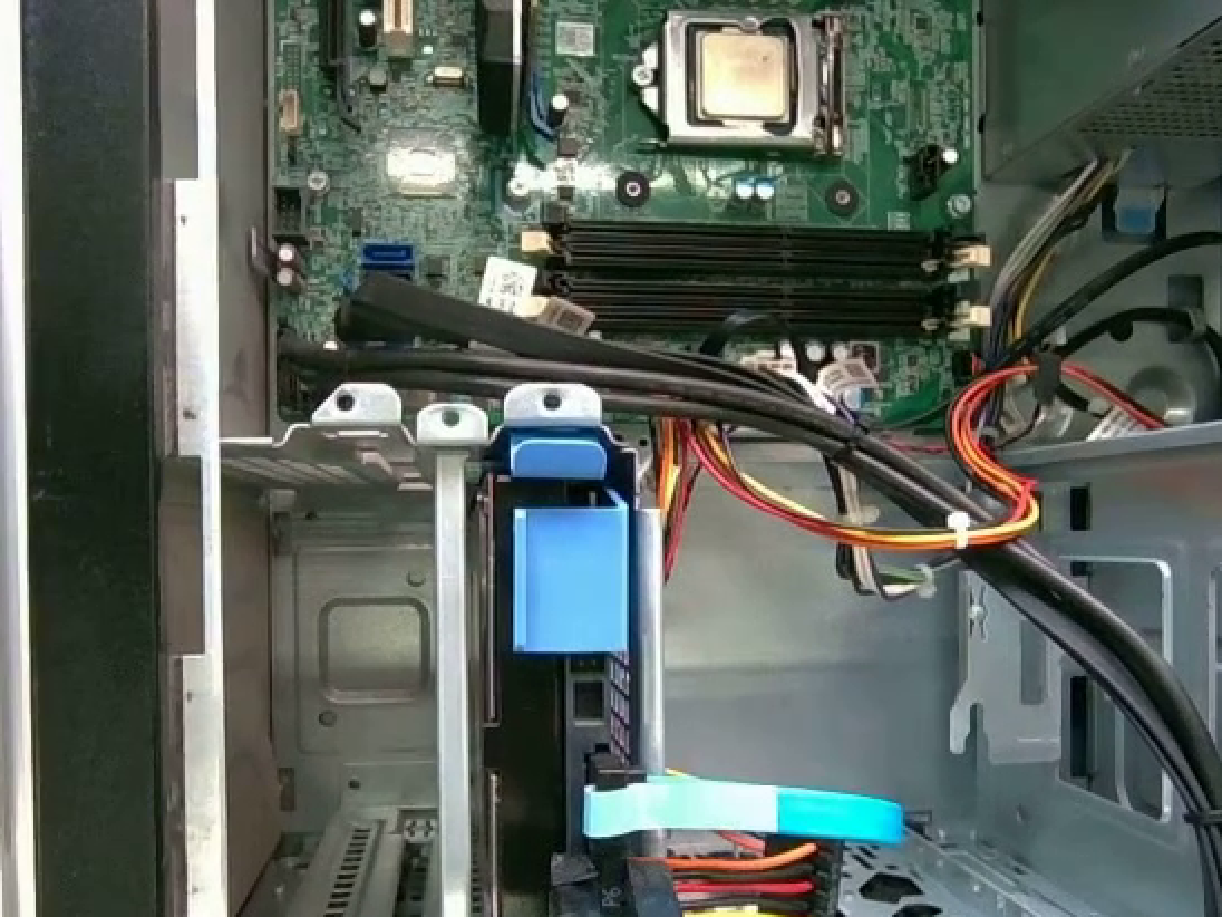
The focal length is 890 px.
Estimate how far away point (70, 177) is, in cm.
13.2
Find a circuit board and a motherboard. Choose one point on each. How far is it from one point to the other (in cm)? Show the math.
Circuit board: at (386, 155), depth: about 29.2 cm
Motherboard: at (674, 168), depth: about 30.2 cm
Offset in the image plane: about 9.7 cm
Depth offset = 30.2 - 29.2 = 1.0 cm
Straight-line distance = sqrt(offset in the image plane^2 + depth offset^2) = sqrt(9.7^2 + 1.0^2) = 9.8 cm
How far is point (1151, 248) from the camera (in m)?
0.302
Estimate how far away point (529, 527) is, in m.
0.157
